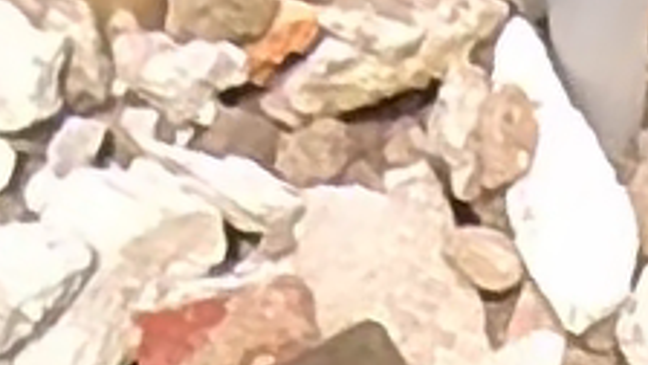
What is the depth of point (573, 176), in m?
0.78
